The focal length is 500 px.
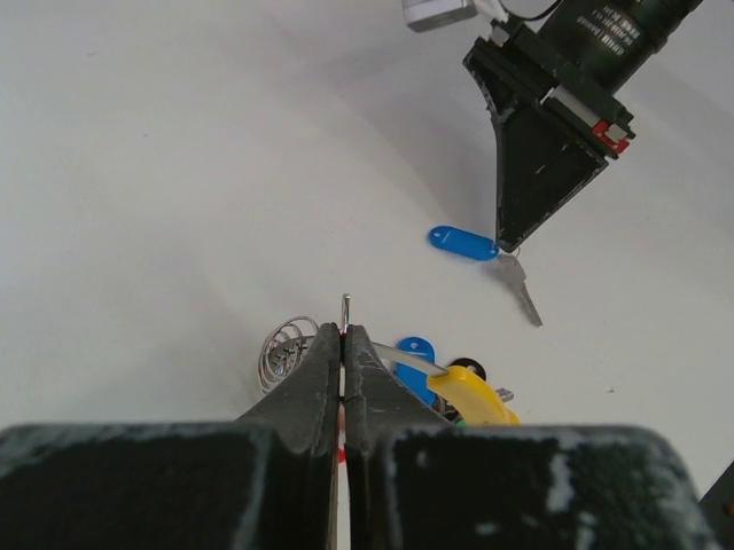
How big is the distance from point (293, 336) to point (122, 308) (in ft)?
0.343

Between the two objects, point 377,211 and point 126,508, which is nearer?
point 126,508

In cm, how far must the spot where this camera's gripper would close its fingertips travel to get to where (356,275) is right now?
17.7

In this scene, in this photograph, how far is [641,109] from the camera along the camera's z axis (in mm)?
458

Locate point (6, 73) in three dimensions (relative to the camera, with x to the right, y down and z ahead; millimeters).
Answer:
(-292, -163, 387)

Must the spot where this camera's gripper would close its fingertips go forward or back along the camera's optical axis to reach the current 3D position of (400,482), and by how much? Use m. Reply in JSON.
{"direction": "back", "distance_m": 0.117}

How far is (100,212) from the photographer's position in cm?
32.6

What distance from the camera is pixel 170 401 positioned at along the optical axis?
26.6 centimetres

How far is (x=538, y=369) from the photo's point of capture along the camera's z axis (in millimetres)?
304

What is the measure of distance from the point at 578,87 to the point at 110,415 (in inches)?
11.79

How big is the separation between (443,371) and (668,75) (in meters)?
0.484

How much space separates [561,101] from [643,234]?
0.535ft

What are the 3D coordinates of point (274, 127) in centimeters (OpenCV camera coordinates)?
(-7.3, -11.6, 38.9)

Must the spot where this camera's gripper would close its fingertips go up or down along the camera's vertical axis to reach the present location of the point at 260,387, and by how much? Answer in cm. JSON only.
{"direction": "down", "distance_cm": 4.5}

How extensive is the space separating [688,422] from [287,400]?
11.85 inches

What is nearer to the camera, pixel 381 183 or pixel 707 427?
pixel 707 427

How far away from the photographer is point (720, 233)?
1.263 ft

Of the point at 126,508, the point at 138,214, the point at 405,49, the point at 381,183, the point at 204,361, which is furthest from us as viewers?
the point at 405,49

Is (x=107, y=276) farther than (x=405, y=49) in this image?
No

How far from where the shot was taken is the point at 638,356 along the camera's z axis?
12.49 inches

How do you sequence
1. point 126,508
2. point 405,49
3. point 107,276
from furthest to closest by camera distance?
1. point 405,49
2. point 107,276
3. point 126,508

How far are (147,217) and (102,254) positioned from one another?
0.039 m

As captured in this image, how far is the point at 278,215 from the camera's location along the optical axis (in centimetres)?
34.3

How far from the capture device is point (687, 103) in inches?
18.50

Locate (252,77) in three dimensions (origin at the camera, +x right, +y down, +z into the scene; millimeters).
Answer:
(-98, -168, 419)

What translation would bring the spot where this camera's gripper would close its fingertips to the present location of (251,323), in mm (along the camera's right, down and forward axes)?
(-63, 11, 148)

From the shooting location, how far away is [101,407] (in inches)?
10.22
